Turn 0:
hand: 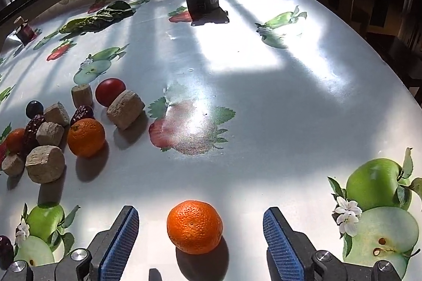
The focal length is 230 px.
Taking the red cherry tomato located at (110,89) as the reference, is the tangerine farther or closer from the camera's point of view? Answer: closer
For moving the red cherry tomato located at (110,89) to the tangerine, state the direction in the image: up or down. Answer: down
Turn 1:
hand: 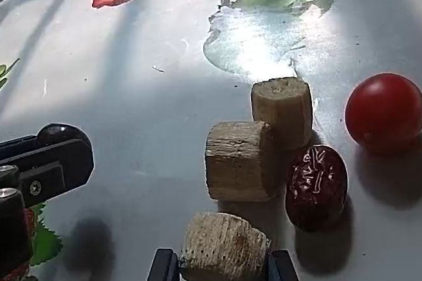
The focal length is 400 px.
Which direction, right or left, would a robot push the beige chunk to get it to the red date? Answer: right
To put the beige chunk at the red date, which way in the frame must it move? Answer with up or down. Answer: up
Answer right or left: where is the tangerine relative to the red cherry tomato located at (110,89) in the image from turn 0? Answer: right
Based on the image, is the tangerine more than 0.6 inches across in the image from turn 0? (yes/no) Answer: Yes
